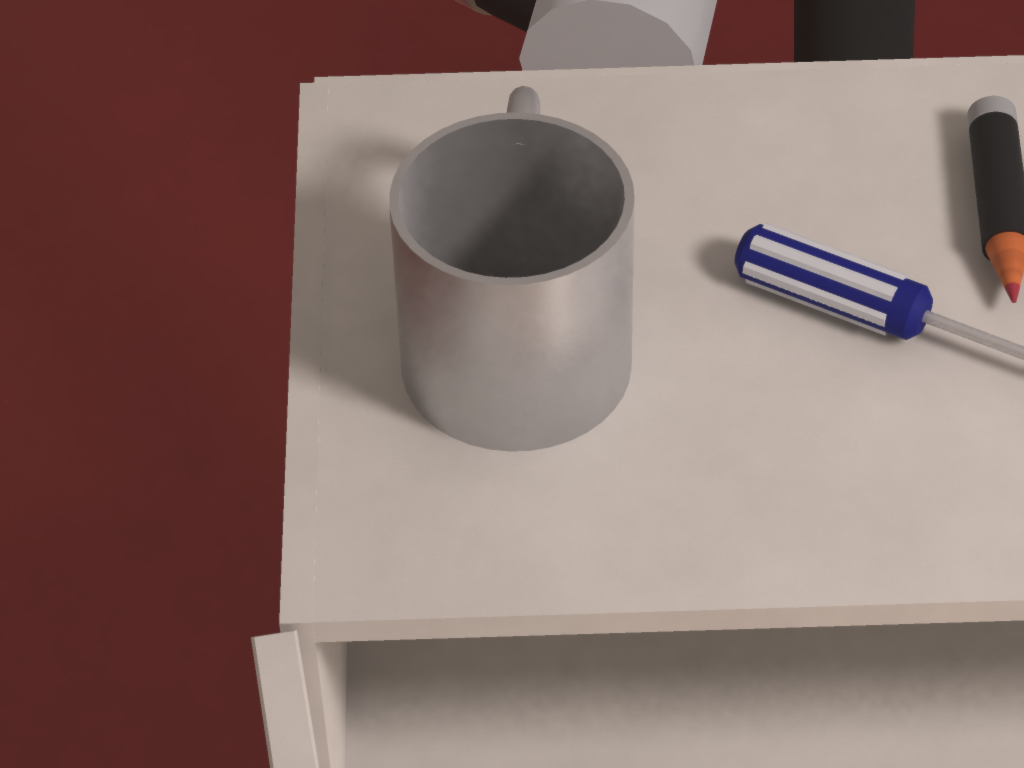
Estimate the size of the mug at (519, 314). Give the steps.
True size ≈ 10.7 cm
Edge pixels: (505, 113), (530, 450)
Size in pixels = √((530 - 505)² + (450 - 113)²) = 338 px
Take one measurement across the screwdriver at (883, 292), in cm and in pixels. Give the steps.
True size ≈ 2.1 cm
Edge pixels: (870, 329), (892, 270)
Size in pixels = √((892 - 870)² + (329 - 270)²) = 63 px
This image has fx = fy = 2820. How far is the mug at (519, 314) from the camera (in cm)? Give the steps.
Depth = focal length · true size / size in pixels = 2820 · 10.7 / 338 = 89.3 cm
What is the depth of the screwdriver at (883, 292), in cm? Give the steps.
Depth = focal length · true size / size in pixels = 2820 · 2.1 / 63 = 94.0 cm
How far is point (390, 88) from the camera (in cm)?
101.1
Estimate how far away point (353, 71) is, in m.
3.15
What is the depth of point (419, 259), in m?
0.85
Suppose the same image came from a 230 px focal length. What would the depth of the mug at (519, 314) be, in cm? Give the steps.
Depth = focal length · true size / size in pixels = 230 · 10.7 / 338 = 7.3 cm
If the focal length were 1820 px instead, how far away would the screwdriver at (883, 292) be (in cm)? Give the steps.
Depth = focal length · true size / size in pixels = 1820 · 2.1 / 63 = 60.7 cm
